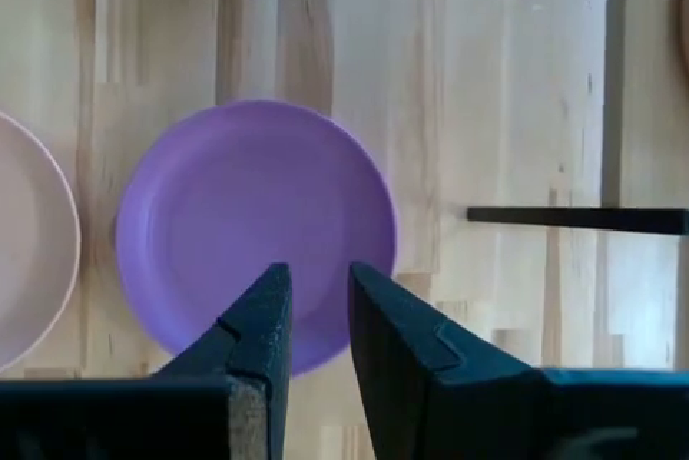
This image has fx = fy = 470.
Which way to the purple plate at (x=258, y=189) from the tool tip, left or right? left
Report the distance the purple plate at (x=258, y=189) lies ahead of the fingertips along the gripper's heading. Report lengths in centimetres. 23.1
